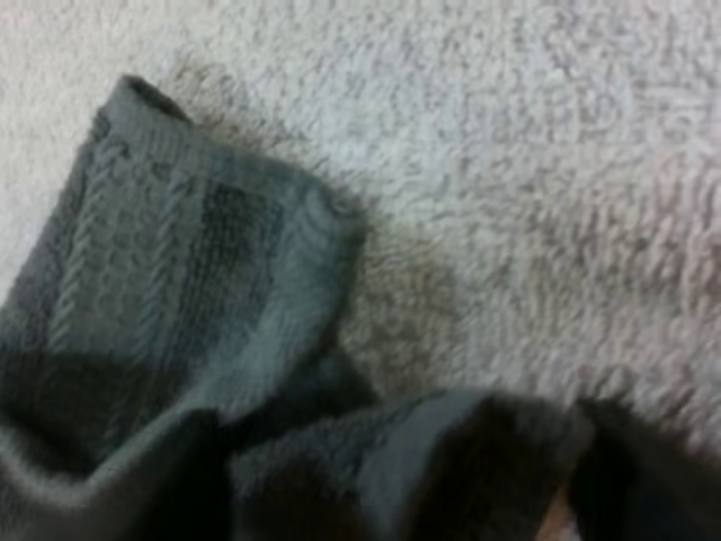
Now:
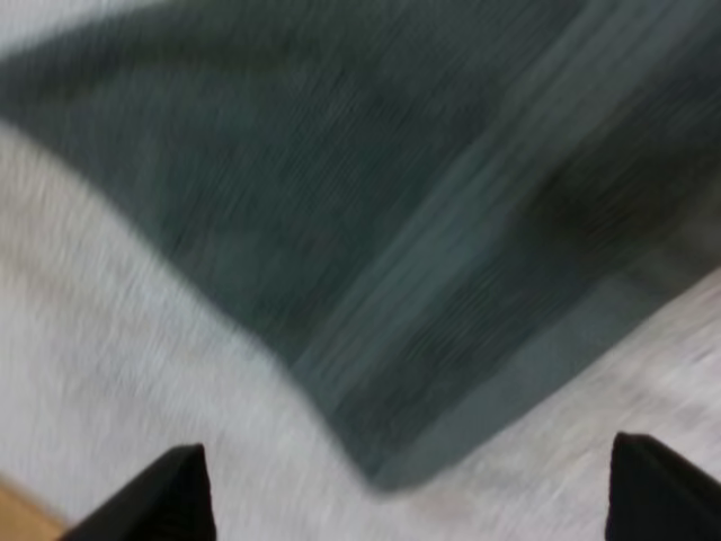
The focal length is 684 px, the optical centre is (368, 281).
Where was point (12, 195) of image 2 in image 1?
out of view
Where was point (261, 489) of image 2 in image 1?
out of view
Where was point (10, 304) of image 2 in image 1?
out of view
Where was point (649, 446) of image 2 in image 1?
on the gripper
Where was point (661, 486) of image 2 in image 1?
on the gripper
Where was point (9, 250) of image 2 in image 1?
out of view
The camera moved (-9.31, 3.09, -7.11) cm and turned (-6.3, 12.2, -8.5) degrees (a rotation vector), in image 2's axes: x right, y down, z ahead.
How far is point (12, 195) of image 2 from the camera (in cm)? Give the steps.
Match in image 1: out of view, so can't triangulate
Depth by eye ≈ 33.1 cm
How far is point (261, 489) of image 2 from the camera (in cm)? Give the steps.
Match in image 1: out of view, so can't triangulate
Depth by eye ≈ 31.2 cm
